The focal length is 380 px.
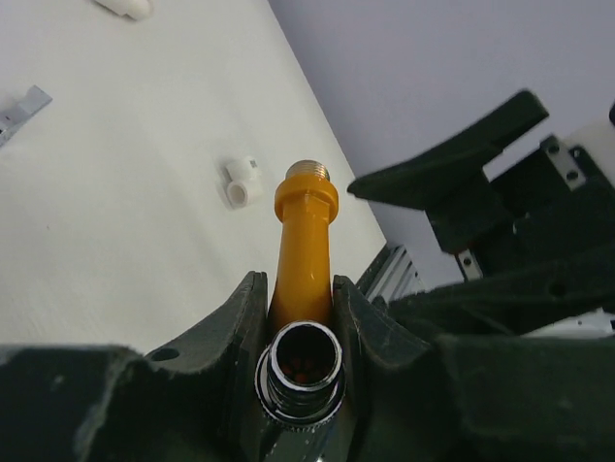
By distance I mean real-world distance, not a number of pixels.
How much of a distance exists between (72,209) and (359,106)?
60.8 centimetres

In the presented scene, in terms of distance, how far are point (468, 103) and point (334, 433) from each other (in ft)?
1.955

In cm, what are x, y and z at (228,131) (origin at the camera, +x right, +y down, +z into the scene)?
(-10.6, -13.3, 51.2)

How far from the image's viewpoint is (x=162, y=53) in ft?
1.513

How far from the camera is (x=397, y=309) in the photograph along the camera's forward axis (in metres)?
0.190

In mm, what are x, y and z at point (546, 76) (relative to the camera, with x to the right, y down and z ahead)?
(397, -257, 627)

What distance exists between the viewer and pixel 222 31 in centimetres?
57.7

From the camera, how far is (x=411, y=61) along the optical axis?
2.342 feet

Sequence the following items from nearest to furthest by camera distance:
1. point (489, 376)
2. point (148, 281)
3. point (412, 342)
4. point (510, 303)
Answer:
point (489, 376) → point (412, 342) → point (510, 303) → point (148, 281)

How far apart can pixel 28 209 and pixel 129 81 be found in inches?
7.41

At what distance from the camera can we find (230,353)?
73 millimetres

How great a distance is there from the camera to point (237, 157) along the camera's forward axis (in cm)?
50.9

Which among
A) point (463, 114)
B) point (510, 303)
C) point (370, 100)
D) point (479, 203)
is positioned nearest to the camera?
point (510, 303)

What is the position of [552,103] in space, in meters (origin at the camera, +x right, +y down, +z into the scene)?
(0.414, -0.215, 0.637)

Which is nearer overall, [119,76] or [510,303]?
[510,303]

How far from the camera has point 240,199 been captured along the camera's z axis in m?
0.466

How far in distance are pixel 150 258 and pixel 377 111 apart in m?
0.574

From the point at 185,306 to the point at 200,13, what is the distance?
0.429 meters

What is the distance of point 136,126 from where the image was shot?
396 millimetres

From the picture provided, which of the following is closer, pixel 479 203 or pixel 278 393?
pixel 278 393

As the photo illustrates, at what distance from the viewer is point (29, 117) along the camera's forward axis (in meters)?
0.294

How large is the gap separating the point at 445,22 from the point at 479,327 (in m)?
0.648

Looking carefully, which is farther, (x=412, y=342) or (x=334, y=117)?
(x=334, y=117)
